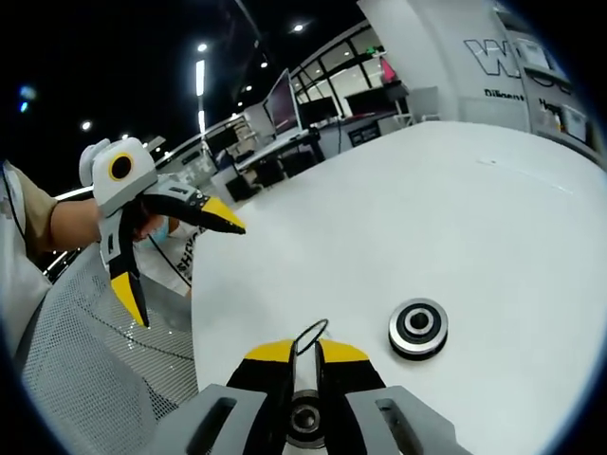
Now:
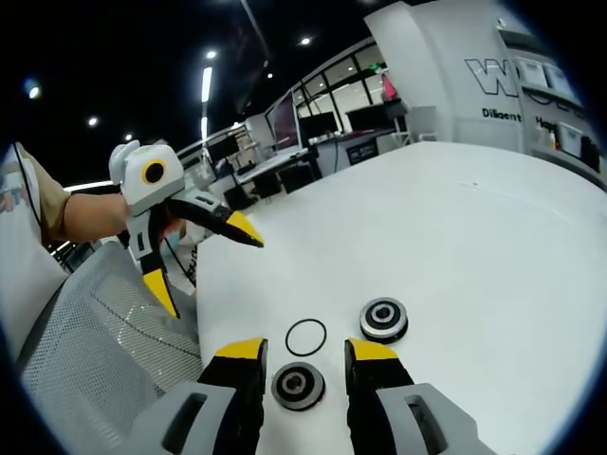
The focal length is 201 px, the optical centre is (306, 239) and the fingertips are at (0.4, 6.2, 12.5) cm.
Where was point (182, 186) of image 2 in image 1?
[155, 179]
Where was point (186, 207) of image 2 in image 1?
[161, 200]
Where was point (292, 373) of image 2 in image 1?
[302, 403]
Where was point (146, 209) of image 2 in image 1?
[118, 209]
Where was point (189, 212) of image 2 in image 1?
[164, 206]
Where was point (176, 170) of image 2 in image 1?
[146, 162]
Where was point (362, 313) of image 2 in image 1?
[392, 320]
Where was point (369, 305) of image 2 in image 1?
[400, 310]
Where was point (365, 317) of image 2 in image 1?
[396, 325]
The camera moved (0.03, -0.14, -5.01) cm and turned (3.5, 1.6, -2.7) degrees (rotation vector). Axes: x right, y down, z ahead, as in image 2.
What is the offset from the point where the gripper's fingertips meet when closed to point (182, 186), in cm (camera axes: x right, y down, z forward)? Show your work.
In image 1: (155, 179)
Lens distortion: too large to triangulate
Depth by eye ≈ 20.0 cm
Right of the camera ≈ -14.7 cm
Down from the camera ≈ -6.4 cm
Offset = (right, down, depth) − fingertips = (-14.7, -6.4, 20.0) − (0.4, 6.2, 12.5) = (-15.1, -12.6, 7.5) cm
Between the fingers? no
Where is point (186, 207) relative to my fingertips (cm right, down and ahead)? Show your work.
In image 1: (161, 200)
Lens distortion: too large to triangulate
Depth by eye ≈ 19.9 cm
Right of the camera ≈ -13.8 cm
Down from the camera ≈ -3.7 cm
Offset = (right, down, depth) − fingertips = (-13.8, -3.7, 19.9) − (0.4, 6.2, 12.5) = (-14.2, -9.9, 7.4) cm
Between the fingers? no
